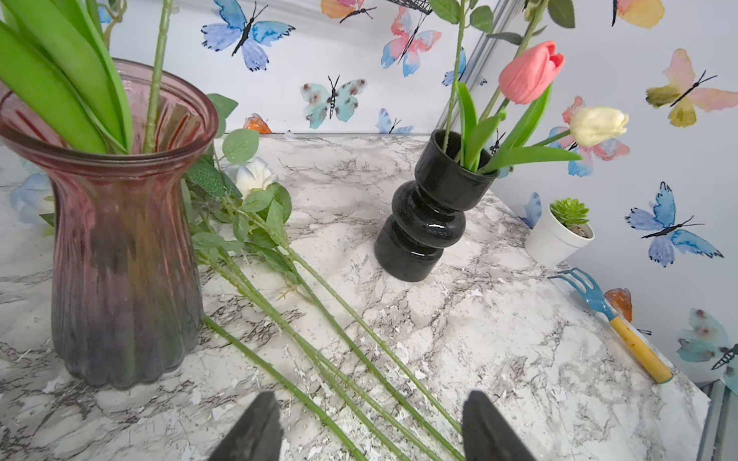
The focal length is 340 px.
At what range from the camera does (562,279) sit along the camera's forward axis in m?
0.638

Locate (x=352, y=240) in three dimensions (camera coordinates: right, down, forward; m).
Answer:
(-0.025, 0.013, 0.494)

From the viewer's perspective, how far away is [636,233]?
663 mm

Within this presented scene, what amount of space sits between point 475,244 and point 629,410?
297 millimetres

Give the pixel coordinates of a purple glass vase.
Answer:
(124,241)

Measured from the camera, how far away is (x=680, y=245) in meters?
0.618

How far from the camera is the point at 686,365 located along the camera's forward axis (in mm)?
644

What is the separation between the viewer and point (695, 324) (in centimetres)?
62.2

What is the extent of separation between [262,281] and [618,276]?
0.702m

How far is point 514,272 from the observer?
0.597m

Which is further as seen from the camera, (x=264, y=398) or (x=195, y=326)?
(x=195, y=326)

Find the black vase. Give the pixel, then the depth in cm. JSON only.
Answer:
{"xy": [432, 208], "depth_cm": 41.7}

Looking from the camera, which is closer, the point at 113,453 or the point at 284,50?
the point at 113,453

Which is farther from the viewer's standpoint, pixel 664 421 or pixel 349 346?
pixel 664 421

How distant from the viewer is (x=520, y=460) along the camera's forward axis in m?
0.071

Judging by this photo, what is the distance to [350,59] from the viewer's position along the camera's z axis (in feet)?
2.059

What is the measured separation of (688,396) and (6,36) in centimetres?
83.8

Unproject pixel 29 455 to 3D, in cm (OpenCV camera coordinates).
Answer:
(-23.0, 14.2, 23.1)

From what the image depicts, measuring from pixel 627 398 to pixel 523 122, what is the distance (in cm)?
40.7
